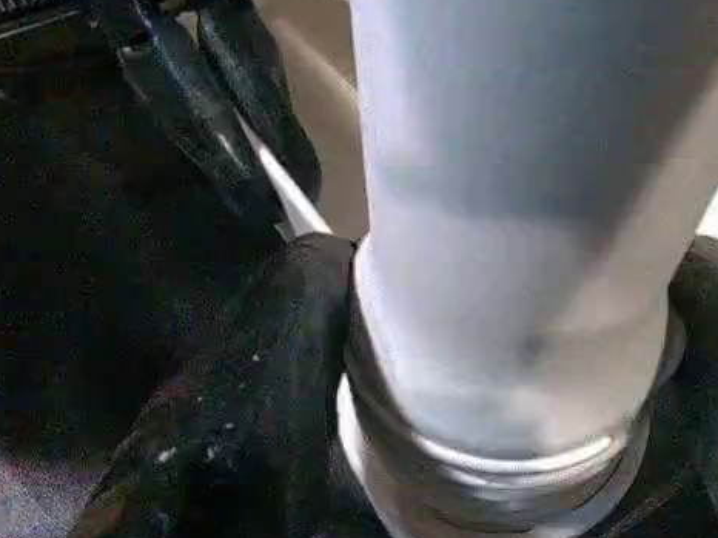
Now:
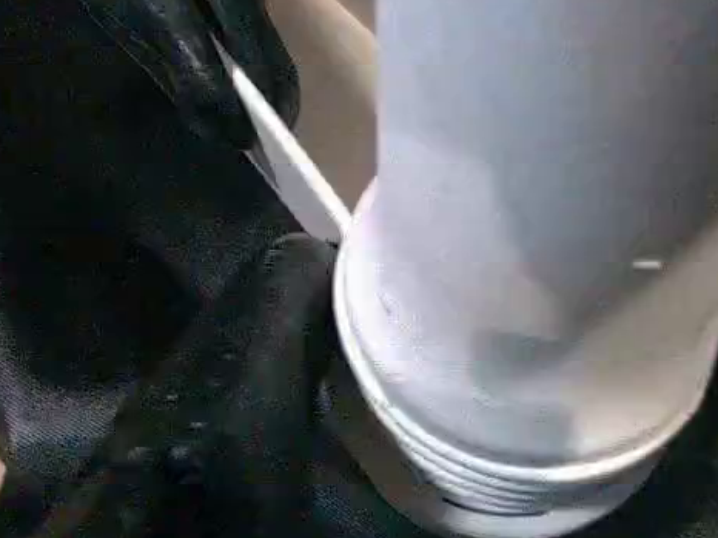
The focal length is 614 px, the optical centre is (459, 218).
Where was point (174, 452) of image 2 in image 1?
on the gripper
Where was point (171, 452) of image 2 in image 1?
on the gripper
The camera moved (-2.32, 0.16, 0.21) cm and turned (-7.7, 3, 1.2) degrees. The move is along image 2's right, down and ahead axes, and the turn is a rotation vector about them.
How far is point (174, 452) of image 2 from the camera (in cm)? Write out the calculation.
Same point in image 1: it moves with the camera, so can't triangulate
Depth by eye ~ 5.9 cm
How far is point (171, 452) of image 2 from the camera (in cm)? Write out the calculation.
Same point in image 1: it moves with the camera, so can't triangulate
Depth by eye ~ 5.9 cm
